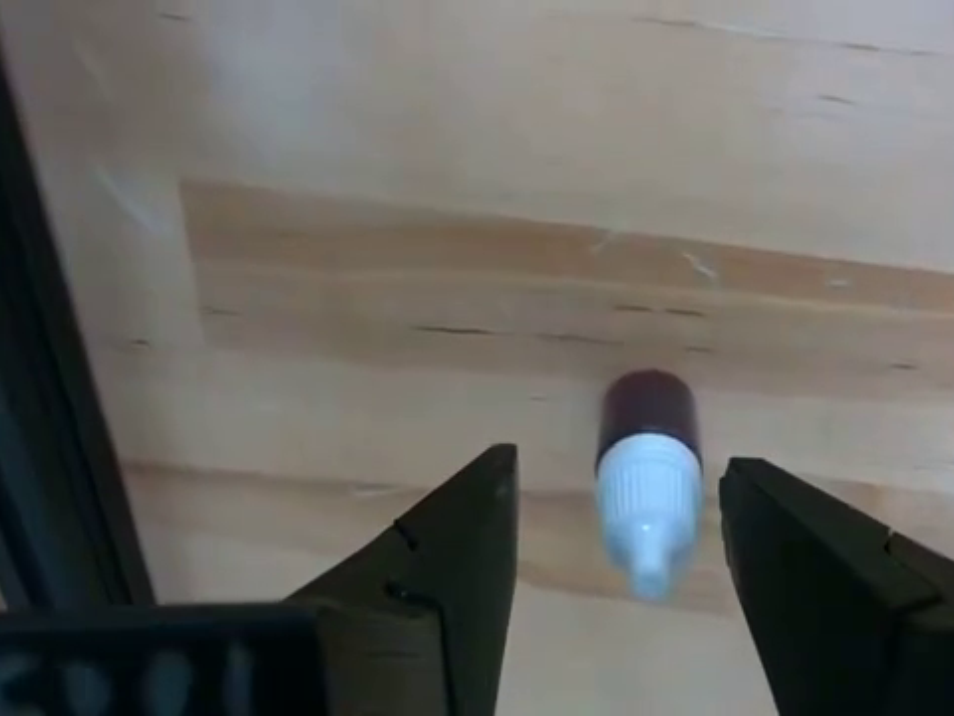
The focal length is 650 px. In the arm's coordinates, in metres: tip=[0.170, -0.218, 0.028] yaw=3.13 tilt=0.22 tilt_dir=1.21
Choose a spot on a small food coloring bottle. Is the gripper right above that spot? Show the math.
Small food coloring bottle: pixel (642, 468)
Spot straight below the gripper: (627, 442)
Gap right in the image ~ 0.002 m
Gap up in the image ~ -0.003 m
Image right, in the arm's axes = (cos(yaw), sin(yaw)) = (cos(3.13), sin(3.13)) = (-1.000, 0.012)
Image up, in the arm's axes = (-sin(yaw), cos(yaw)) = (-0.012, -1.000)
Move = gap right * image right + gap up * image up = 0.002 * (-1.000, 0.012) + (-0.003) * (-0.012, -1.000) = (-0.002, 0.003) m
New position = tip + move = (0.170, -0.218) + (-0.002, 0.003) = (0.168, -0.215) m
Length of the move = sqrt((-0.002)**2 + 0.003**2) = 0.004 m
Lined up (within 0.02 m)? 0.004 < 0.02, so yes
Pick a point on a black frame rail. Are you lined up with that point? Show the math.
Black frame rail: pixel (8, 358)
Spot straight below the gripper: (627, 442)
Gap right in the image ~ -0.126 m
Gap up in the image ~ 0.008 m
Image right, in the arm's axes = (cos(yaw), sin(yaw)) = (cos(3.13), sin(3.13)) = (-1.000, 0.012)
Image up, in the arm's axes = (-sin(yaw), cos(yaw)) = (-0.012, -1.000)
Move = gap right * image right + gap up * image up = -0.126 * (-1.000, 0.012) + 0.008 * (-0.012, -1.000) = (0.126, -0.010) m
New position = tip + move = (0.170, -0.218) + (0.126, -0.010) = (0.296, -0.228) m
Length of the move = sqrt(0.126**2 + (-0.010)**2) = 0.126 m
Lined up (within 0.02 m)? 0.126 >= 0.02, so no
